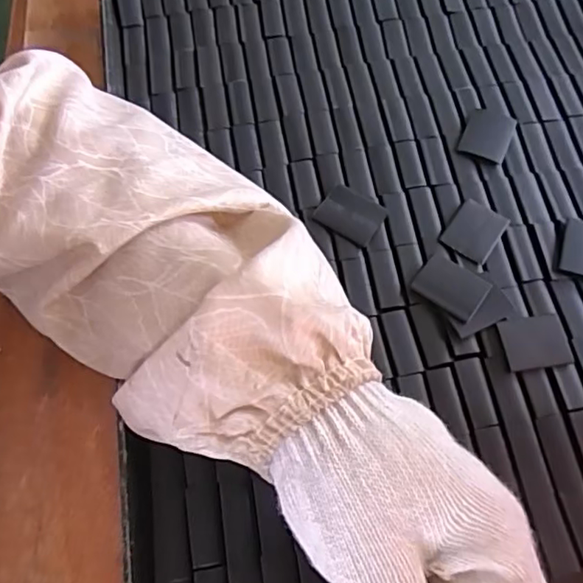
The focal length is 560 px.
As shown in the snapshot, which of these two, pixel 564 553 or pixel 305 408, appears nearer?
pixel 305 408

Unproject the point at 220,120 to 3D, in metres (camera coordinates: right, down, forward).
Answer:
(-0.042, -0.102, 0.334)

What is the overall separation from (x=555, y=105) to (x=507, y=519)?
0.833ft

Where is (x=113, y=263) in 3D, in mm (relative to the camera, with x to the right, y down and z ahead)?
(-73, -12, 232)

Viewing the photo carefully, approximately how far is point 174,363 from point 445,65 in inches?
10.37

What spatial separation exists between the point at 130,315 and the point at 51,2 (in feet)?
0.926

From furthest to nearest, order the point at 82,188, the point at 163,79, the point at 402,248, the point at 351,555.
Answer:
the point at 163,79 → the point at 402,248 → the point at 82,188 → the point at 351,555

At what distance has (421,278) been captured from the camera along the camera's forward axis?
0.285 m

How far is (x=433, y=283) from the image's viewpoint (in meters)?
0.284

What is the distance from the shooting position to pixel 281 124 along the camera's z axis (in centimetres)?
33.0

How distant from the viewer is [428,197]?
0.308 metres

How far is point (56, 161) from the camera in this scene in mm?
243

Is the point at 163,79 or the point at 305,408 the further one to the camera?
the point at 163,79

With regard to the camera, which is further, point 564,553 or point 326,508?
point 564,553

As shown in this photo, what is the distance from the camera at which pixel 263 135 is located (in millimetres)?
329

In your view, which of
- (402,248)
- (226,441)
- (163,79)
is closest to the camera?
(226,441)

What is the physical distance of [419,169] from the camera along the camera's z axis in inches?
12.39

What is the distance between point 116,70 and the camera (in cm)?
35.6

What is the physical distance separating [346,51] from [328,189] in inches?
4.12

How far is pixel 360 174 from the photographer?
0.312 m

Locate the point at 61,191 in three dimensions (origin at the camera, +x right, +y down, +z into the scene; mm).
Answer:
(-97, -42, 239)

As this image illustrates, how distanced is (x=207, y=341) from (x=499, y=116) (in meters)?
0.232

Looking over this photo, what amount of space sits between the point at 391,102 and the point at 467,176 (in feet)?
0.220
